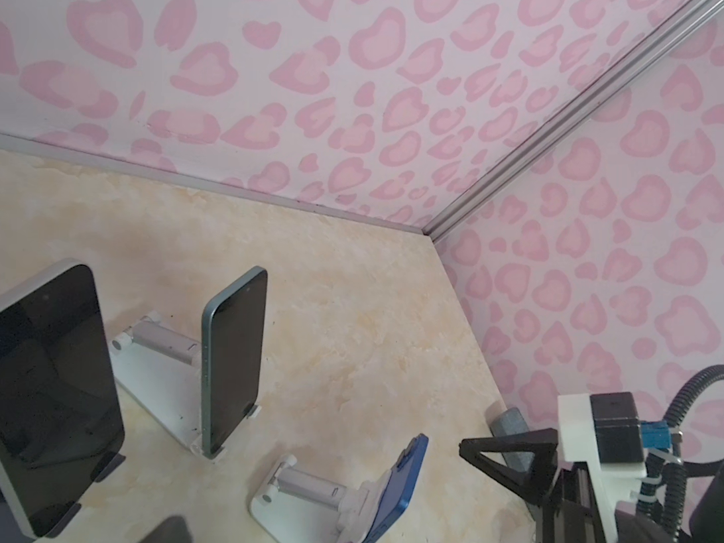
- Give me the range from the camera to pixel (x=702, y=420). In cm, please. Format: JSON
- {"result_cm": 61.9}
- Camera distance of pixel (x=510, y=429) in cm? Format: JSON
- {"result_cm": 68.5}
- is pixel (x=335, y=314) more distant from the lens than pixel (x=28, y=206)
Format: JSON
- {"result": true}
- Say which is more distant from the camera: pixel (x=391, y=156) or pixel (x=40, y=380). Format: JSON
- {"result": "pixel (x=391, y=156)"}
- Guess how far pixel (x=81, y=474) is from the lens. In cm, please. Format: JSON
- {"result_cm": 28.7}
